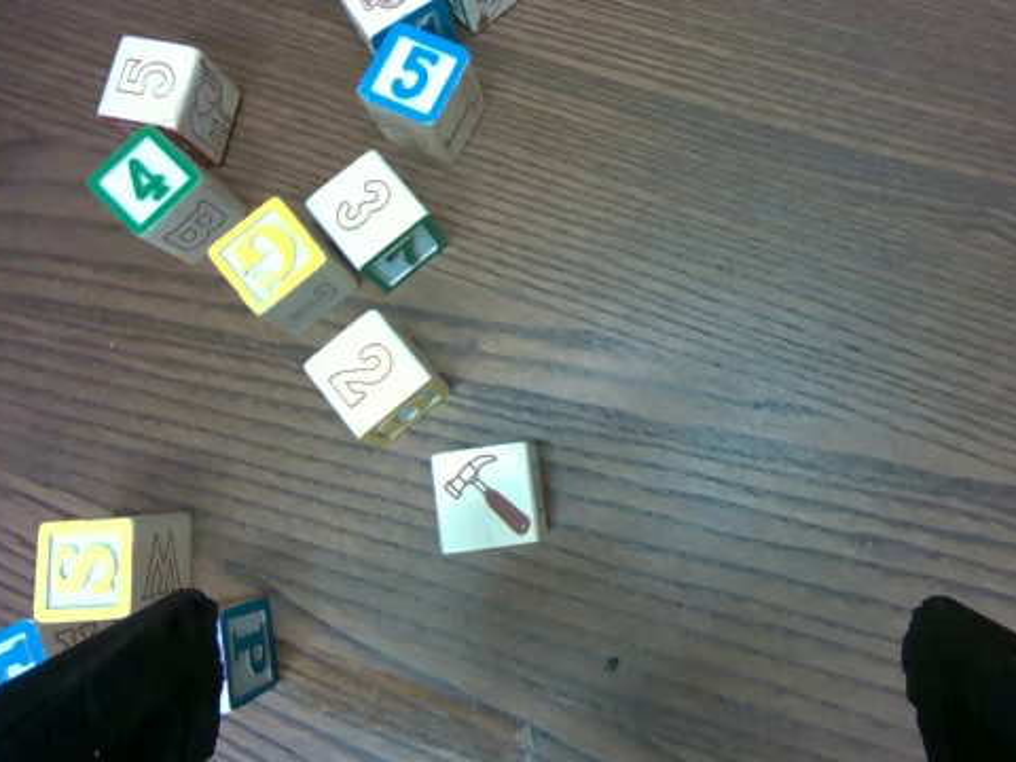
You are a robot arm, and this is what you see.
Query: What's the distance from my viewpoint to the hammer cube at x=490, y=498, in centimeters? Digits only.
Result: 20.7
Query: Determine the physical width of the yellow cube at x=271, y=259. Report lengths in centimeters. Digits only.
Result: 4.0
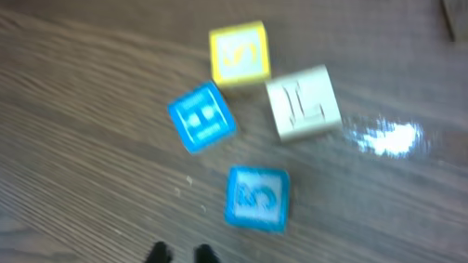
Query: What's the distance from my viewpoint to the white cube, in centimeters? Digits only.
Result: 15.1
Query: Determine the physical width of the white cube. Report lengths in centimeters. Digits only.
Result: 3.1
